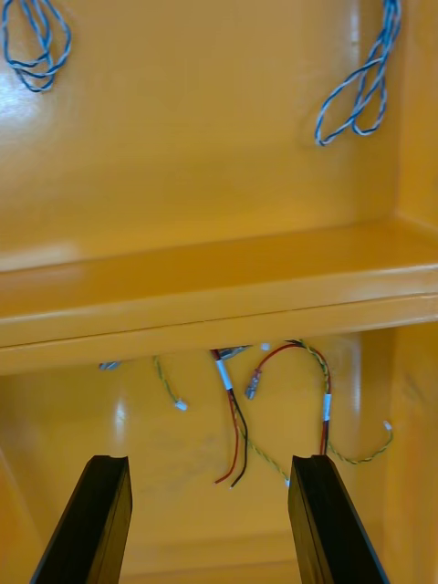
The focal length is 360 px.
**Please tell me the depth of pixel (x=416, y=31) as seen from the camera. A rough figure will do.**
18 centimetres

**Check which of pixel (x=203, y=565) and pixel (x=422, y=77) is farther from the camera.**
pixel (x=203, y=565)

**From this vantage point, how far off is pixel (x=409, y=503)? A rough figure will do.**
27 centimetres

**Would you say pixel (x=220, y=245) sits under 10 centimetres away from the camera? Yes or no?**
no

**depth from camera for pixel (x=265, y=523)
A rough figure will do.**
31 centimetres

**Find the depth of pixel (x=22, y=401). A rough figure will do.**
26 centimetres

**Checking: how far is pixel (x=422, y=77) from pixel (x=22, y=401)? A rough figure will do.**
32 centimetres

